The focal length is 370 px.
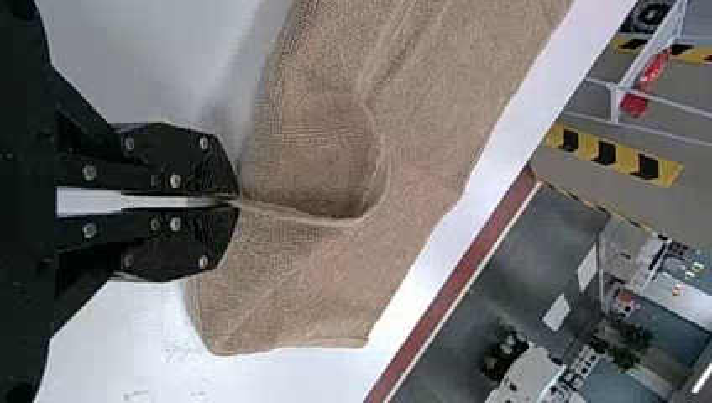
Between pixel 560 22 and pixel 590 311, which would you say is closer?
pixel 560 22

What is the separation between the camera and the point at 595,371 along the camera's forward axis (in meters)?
11.662

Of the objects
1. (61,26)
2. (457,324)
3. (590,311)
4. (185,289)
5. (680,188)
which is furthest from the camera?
(590,311)

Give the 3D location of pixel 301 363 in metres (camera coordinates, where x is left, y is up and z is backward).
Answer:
(0.058, -0.158, -0.350)

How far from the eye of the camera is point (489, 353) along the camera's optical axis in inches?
174.23

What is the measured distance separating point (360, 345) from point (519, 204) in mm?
2717

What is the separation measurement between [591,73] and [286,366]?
7.709 ft

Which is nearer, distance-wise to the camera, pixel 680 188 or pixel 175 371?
pixel 175 371

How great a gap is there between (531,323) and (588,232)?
4.954 ft

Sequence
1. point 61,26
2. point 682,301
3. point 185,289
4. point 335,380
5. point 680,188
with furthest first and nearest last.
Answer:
point 682,301 > point 680,188 > point 335,380 > point 185,289 > point 61,26

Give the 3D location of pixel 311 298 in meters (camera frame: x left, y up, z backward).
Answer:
(0.042, -0.082, -0.303)

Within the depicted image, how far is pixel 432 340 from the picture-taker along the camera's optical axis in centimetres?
291.8

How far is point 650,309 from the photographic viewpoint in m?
11.311

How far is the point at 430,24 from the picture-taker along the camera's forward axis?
250 mm

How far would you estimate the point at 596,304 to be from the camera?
375.29 inches

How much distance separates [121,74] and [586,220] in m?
5.433

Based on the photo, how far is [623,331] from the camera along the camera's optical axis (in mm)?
11549

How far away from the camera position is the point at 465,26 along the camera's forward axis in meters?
0.280

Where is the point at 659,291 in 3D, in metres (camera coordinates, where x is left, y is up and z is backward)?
(-9.287, -2.854, -11.270)

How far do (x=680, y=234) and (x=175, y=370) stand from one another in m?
2.645

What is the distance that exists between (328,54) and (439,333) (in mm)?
3071

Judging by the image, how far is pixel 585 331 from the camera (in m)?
10.470

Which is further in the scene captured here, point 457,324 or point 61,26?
point 457,324
